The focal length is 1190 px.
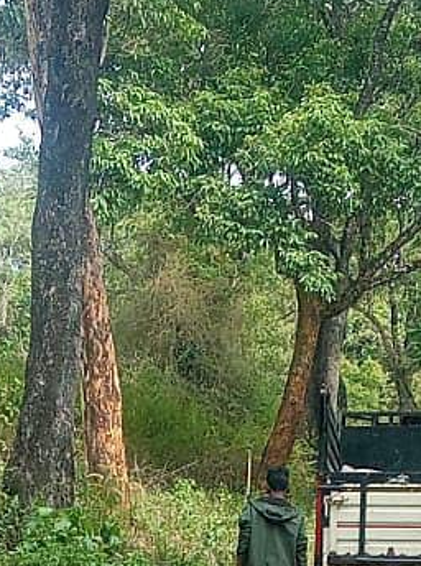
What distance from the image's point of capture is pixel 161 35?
1605 cm

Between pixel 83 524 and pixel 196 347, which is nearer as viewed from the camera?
pixel 83 524

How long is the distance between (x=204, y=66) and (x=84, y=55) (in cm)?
787

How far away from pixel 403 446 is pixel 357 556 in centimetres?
286

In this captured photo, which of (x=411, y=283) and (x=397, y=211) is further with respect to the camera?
(x=411, y=283)

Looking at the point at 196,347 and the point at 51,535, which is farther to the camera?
the point at 196,347

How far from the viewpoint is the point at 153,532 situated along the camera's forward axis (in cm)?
1144

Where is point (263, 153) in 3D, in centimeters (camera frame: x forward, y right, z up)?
(1481, 66, 158)

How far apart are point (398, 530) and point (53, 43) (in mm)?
4635

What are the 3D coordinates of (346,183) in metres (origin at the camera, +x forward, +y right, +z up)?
(14.71, 1.67, 1.21)

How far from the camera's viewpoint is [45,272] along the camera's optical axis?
9.29 metres

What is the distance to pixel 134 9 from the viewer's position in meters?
15.3

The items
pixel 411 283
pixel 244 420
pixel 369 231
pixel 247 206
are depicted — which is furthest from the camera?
pixel 411 283

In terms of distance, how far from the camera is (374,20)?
17617 millimetres

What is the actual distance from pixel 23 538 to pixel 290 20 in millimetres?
10923

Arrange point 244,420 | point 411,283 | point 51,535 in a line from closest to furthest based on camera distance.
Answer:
point 51,535 < point 244,420 < point 411,283

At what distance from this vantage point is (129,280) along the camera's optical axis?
21.3m

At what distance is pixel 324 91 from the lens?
15.9 meters

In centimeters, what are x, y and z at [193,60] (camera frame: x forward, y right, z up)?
(1686, -24, 309)

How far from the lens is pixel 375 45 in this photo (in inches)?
670

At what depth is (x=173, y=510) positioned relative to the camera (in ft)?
42.6

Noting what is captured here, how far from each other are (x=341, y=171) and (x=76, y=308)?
613 centimetres

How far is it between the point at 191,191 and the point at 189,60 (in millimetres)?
2632
